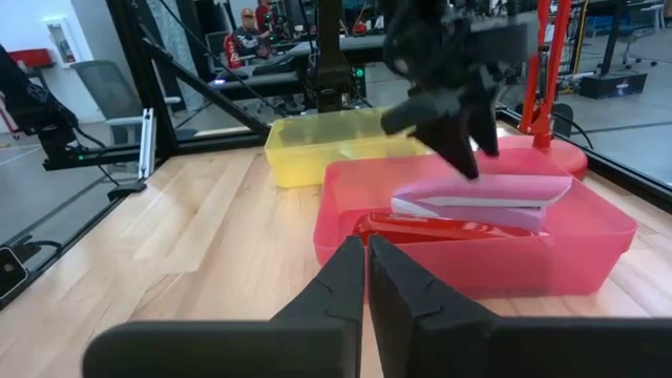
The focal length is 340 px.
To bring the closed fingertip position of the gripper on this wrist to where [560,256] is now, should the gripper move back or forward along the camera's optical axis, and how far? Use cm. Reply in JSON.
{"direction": "forward", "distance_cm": 16.0}

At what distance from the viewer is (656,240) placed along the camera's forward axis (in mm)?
342

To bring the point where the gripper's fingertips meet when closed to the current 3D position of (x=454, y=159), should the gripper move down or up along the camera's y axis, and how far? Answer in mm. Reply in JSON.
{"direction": "up", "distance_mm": 48}

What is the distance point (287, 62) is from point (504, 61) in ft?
3.632

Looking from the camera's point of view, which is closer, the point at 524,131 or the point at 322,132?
the point at 524,131

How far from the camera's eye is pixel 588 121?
3095 millimetres

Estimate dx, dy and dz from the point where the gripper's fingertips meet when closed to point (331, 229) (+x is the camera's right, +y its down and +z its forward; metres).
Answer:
(-0.013, 0.025, 0.273)

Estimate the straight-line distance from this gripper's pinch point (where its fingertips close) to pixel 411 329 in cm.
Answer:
4.7

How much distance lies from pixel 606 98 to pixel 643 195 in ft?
13.875

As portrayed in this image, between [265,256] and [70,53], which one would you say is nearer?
[265,256]

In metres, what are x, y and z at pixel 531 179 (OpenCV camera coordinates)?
(0.184, -0.011, 0.313)

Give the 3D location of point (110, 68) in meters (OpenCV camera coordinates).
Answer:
(-1.474, -0.808, 2.227)

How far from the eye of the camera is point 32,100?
26.43 inches

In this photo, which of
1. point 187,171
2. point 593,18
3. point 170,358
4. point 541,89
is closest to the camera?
point 170,358

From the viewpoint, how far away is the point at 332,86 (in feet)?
2.226

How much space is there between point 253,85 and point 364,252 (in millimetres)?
1208

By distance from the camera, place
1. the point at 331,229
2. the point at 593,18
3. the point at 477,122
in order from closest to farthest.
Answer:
the point at 477,122 → the point at 331,229 → the point at 593,18

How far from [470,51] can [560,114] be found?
1.174ft

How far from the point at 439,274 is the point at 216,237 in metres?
0.280

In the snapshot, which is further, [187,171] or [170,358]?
[187,171]

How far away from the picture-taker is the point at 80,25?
369.0 cm

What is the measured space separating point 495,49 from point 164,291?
0.384 meters

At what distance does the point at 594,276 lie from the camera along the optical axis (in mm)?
277

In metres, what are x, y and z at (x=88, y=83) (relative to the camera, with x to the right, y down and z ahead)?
(-1.518, -0.666, 2.086)

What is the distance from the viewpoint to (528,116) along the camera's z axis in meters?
0.474

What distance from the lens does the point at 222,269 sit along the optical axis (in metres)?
0.373

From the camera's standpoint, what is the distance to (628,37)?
4398 millimetres
